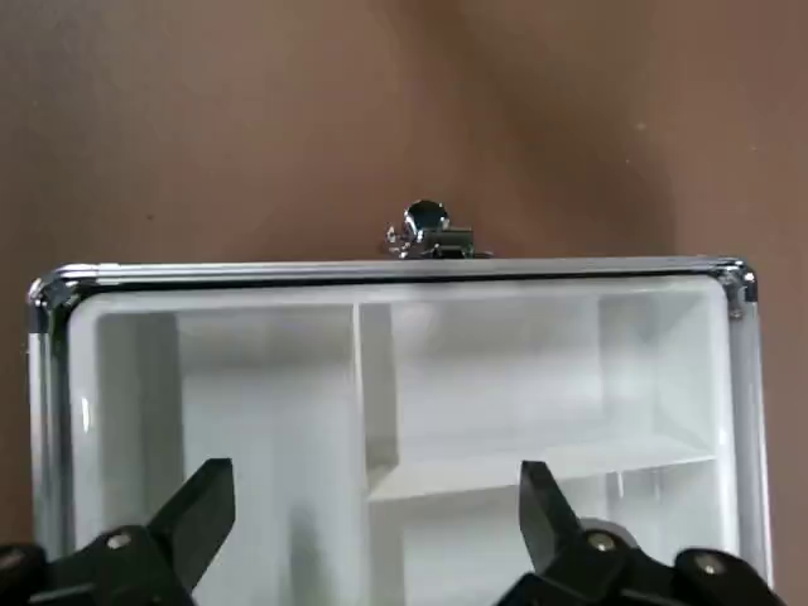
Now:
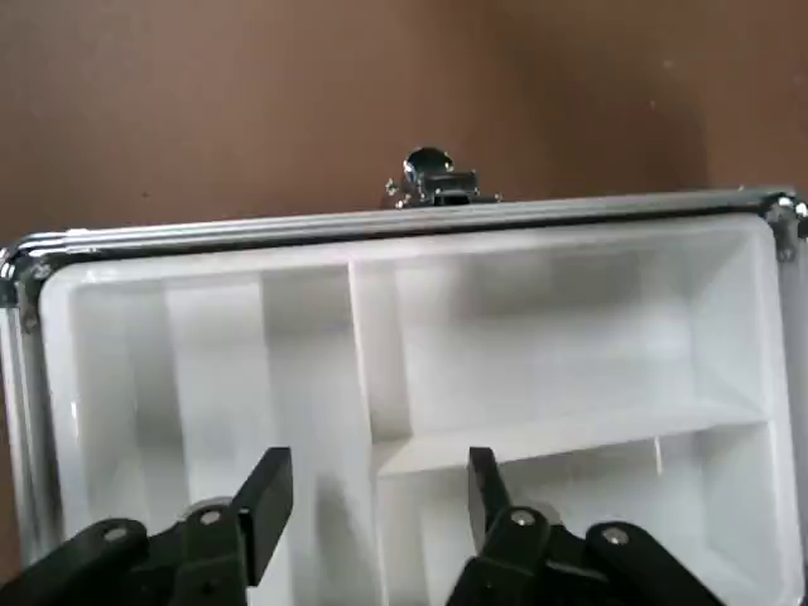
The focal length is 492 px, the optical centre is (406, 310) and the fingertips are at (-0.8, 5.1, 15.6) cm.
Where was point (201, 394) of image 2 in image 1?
[204, 410]
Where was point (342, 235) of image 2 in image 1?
[349, 279]
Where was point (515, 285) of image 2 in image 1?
[499, 330]
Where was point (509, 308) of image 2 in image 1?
[492, 351]
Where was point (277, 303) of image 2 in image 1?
[282, 335]
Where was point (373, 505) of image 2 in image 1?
[361, 527]
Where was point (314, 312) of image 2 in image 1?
[316, 345]
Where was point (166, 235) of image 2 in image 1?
[187, 273]
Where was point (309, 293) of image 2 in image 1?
[313, 328]
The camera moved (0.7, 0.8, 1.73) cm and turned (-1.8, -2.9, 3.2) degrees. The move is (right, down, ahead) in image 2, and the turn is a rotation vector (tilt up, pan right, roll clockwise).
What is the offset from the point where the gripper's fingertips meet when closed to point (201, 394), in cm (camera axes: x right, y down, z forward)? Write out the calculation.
In image 1: (204, 410)
Lens distortion: small
Without the rotation = (204, 410) rotated by (1.8, 2.9, -3.2) degrees = (239, 402)
Parallax in x = 239 - 201 = 38 px
Pixels from centre = 239 - 406 = -167 px
Depth = (focal length * move right - pixels from centre * move ahead) / parallax = (492 * 0.7 - (-167) * 1.73) / 38 = (344.4 - (-288.91)) / 38 = 633.31 / 38 = 16.7 cm
Right of the camera = (x - centre x) * depth / focal length = (201 - 406) * 16.7 / 492 = -7.0 cm
Down from the camera = (y - centre y) * depth / focal length = (394 - 310) * 16.7 / 492 = 2.9 cm
Offset = (right, down, depth) - fingertips = (-7.0, 2.9, 16.7) - (-0.8, 5.1, 15.6) = (-6.2, -2.2, 1.1) cm
Between the fingers? no
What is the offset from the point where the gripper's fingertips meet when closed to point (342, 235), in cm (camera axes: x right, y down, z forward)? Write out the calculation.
In image 1: (349, 279)
Lens distortion: small
Without the rotation = (349, 279) rotated by (1.8, 2.9, -3.2) degrees = (372, 266)
Parallax in y = 266 - 235 = 31 px
Pixels from centre = 266 - 310 = -44 px
Depth = (focal length * move down - pixels from centre * move ahead) / parallax = (492 * 0.8 - (-44) * 1.73) / 31 = (393.6 - (-76.12)) / 31 = 469.72 / 31 = 15.2 cm
Right of the camera = (x - centre x) * depth / focal length = (342 - 406) * 15.2 / 492 = -2.0 cm
Down from the camera = (y - centre y) * depth / focal length = (235 - 310) * 15.2 / 492 = -2.3 cm
Offset = (right, down, depth) - fingertips = (-2.0, -2.3, 15.2) - (-0.8, 5.1, 15.6) = (-1.2, -7.4, -0.4) cm
Between the fingers? no
